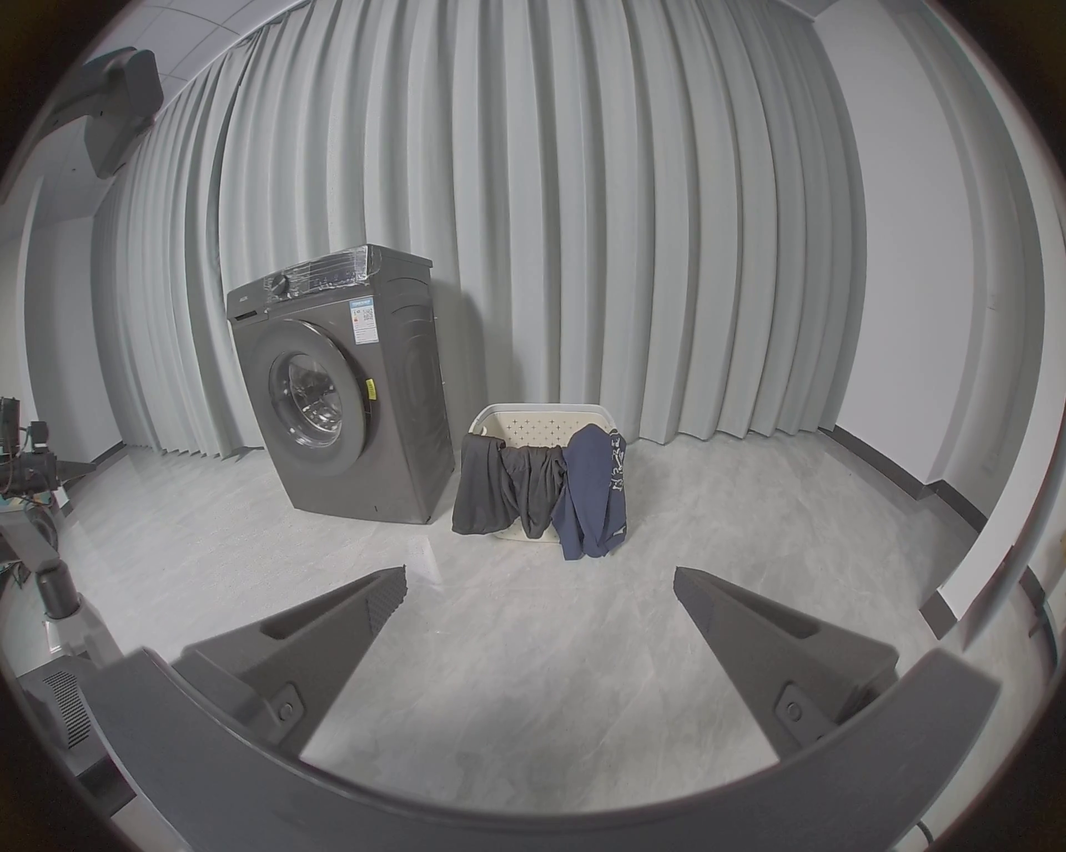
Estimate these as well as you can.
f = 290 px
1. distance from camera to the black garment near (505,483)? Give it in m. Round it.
0.69 metres
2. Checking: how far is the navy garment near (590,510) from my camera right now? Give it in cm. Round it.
68 centimetres
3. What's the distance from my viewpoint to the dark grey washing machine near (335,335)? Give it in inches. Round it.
25 inches
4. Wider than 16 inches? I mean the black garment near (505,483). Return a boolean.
false
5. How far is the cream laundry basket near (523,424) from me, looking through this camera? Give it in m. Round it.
0.93 metres
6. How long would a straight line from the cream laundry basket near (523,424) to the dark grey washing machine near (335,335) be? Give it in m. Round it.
0.60 metres
